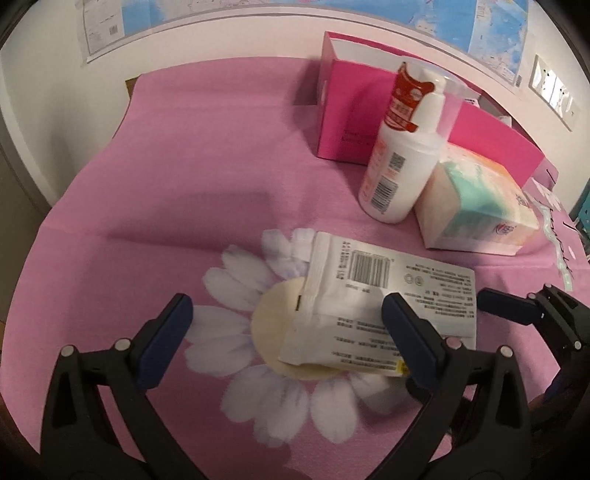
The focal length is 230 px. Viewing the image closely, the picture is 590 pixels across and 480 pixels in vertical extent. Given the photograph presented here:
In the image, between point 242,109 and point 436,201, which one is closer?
point 436,201

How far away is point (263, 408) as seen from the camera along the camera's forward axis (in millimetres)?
86

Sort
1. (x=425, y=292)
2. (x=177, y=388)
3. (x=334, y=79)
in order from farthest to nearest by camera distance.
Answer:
(x=334, y=79) > (x=425, y=292) > (x=177, y=388)

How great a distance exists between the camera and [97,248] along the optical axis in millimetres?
134

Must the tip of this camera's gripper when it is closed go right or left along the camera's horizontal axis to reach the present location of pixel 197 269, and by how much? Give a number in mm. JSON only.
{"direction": "left", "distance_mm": 54}

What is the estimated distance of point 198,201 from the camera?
6.51 inches

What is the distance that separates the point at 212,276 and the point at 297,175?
108 mm

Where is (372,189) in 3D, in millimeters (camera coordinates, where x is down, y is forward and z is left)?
(-29, 149, -61)

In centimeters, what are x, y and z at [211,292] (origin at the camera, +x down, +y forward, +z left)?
(3.5, 12.2, 4.3)

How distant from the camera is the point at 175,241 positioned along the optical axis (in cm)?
14.3

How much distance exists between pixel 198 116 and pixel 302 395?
0.319m

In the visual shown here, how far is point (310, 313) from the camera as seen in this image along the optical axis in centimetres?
10.8

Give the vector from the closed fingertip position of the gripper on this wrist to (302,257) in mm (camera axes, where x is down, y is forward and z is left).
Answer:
(-20, 5, -10)

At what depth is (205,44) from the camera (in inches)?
10.49

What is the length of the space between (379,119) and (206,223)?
0.155 metres

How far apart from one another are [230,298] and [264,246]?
0.039m

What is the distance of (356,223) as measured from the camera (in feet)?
0.516

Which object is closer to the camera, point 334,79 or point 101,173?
point 334,79

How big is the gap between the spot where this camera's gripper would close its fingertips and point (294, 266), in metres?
0.016

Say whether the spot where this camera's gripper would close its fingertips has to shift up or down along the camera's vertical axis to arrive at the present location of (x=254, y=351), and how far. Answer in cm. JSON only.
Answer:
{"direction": "down", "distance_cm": 2.6}

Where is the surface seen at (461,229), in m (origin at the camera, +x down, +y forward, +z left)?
(-0.001, 0.117, -0.115)

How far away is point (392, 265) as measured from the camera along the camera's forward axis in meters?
0.122

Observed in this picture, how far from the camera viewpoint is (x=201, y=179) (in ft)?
0.595

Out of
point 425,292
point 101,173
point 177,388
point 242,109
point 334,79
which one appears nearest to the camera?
point 177,388

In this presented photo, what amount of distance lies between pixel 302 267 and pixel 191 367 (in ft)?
0.282

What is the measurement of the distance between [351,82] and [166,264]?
178mm

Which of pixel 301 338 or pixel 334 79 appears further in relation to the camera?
pixel 334 79
